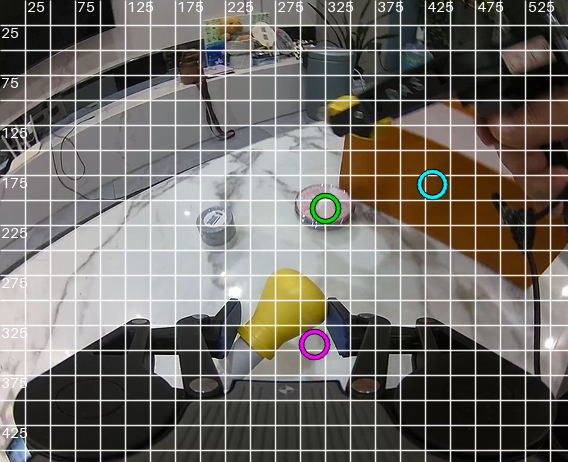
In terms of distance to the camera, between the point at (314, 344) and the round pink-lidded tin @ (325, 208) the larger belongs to the round pink-lidded tin @ (325, 208).
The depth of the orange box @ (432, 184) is 26.2cm.
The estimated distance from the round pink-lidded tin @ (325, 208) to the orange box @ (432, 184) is 12.8cm.
